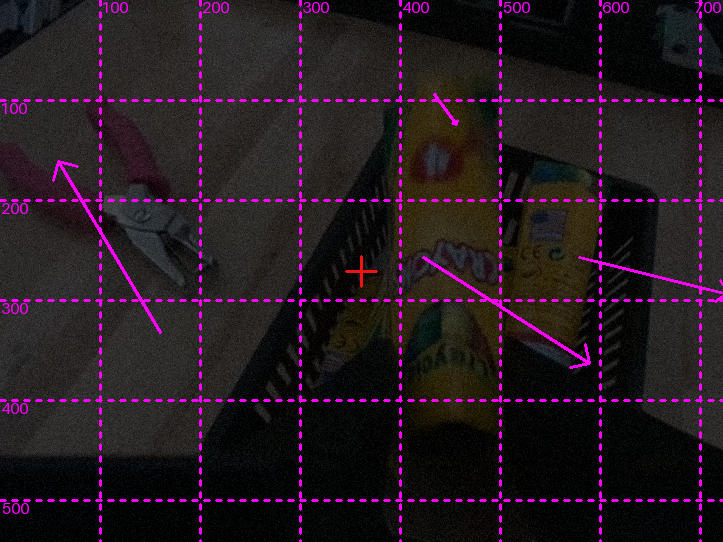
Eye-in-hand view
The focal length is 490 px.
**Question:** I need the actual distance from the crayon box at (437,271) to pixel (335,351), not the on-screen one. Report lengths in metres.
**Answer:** Close to 0.074 m.

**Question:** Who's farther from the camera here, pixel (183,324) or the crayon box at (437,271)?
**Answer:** The more distant is pixel (183,324).

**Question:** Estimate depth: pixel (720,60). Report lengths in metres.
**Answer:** That's 0.282 m.

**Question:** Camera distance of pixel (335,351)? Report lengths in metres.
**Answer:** Looks like 0.166 m.

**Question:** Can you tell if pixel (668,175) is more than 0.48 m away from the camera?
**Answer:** no

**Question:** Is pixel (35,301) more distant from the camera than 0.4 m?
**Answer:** no

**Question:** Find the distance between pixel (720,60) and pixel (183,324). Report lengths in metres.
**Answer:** They're about 0.339 m apart.

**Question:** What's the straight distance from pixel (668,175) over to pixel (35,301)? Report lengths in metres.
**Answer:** Around 0.317 m.

